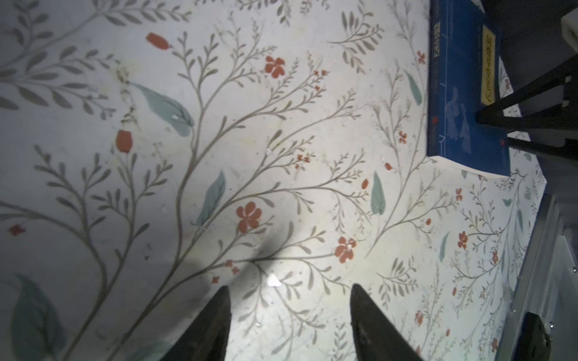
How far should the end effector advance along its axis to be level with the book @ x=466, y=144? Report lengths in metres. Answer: 0.141m
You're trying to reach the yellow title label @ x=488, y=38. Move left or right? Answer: right
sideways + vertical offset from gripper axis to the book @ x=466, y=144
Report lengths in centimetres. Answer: right by 18.5cm / up by 2.4cm
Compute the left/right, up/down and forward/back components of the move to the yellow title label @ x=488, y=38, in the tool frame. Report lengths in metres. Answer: right by 0.244m / up by 0.121m / forward by 0.231m
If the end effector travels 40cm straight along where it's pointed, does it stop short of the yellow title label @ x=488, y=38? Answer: no
